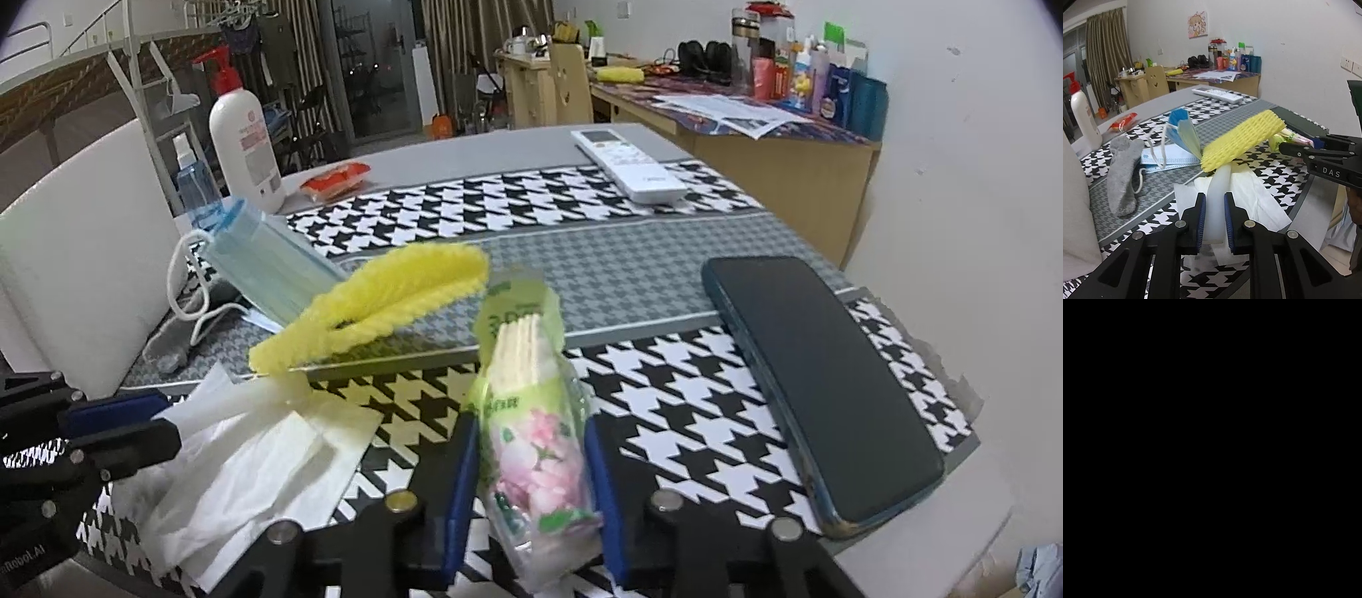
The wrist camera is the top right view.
Operator: Give me the direct distance from the crumpled white tissues @ <1257, 198> to the white foam strip @ <1217, 195>. I need it in centimetres. No need to be exact.
Robot: Looks like 6 centimeters.
Operator: The point at <1286, 228> from the point at <1203, 99>, distance in centimetres? No need to be exact.
Robot: Around 41 centimeters, point to point.
Operator: For this image, determine the depth of the point at <1120, 164>. I need it in centimetres. No need to be exact.
Robot: Around 19 centimeters.
Operator: How far away from the viewer does the point at <1123, 173> sit in centimetres? No need to be exact.
Robot: I'd estimate 16 centimeters.
Operator: What's the camera's distance to the white foam strip @ <1217, 195> in centimetres? No need to be exact.
Robot: 13 centimeters, roughly.
